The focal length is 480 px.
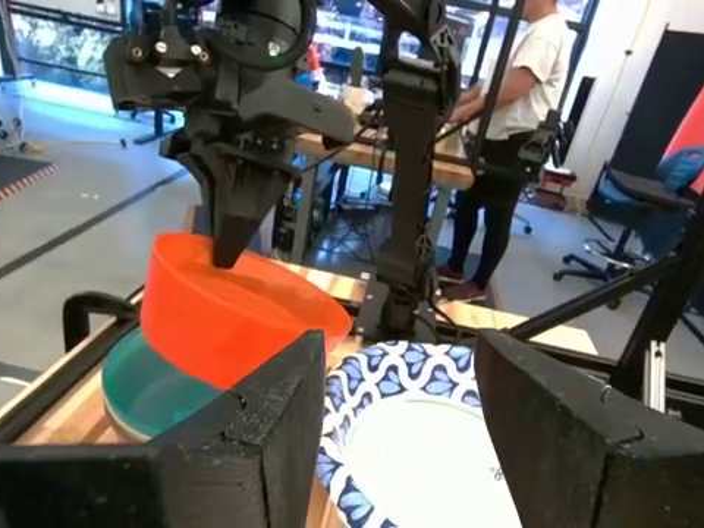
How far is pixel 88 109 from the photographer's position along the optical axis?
17.035 feet

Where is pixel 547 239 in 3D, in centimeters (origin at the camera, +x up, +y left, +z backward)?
(21.3, -173.2, -416.3)

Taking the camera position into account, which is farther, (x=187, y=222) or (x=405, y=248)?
(x=187, y=222)

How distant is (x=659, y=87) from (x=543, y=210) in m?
1.51

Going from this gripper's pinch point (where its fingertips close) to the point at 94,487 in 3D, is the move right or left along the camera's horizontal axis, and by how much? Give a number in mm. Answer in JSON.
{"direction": "left", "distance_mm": 31}

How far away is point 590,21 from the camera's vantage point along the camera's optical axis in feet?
14.99

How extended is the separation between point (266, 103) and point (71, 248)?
2.79 meters

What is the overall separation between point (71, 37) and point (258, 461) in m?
6.02

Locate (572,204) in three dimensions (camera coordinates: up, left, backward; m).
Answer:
(0.632, -2.356, -5.015)

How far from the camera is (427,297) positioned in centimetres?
72.7

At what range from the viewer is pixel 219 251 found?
31.2 cm

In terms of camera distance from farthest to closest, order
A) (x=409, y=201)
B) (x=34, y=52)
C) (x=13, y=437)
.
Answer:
(x=34, y=52), (x=409, y=201), (x=13, y=437)

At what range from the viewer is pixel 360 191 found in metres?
3.39

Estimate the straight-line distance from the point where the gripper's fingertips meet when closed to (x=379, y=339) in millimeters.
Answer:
636

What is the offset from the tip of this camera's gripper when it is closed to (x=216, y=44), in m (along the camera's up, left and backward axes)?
(0.147, 0.090, -0.167)

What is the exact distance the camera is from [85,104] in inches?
203.09

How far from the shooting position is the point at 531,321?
2.419 ft

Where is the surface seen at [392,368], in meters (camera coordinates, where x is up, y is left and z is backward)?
(-0.079, -0.031, -0.356)

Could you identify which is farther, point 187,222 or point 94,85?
point 94,85

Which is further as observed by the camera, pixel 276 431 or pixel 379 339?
pixel 379 339

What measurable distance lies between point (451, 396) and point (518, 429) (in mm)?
289

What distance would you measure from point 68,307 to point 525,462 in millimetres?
717

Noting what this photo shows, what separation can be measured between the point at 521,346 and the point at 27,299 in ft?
8.35

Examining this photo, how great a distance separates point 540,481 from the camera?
7.6 cm

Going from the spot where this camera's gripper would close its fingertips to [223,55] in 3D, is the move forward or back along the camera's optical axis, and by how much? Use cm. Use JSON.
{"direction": "forward", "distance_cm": 16.7}

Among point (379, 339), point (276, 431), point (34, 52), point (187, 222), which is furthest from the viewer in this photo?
point (34, 52)

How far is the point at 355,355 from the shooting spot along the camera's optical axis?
344 mm
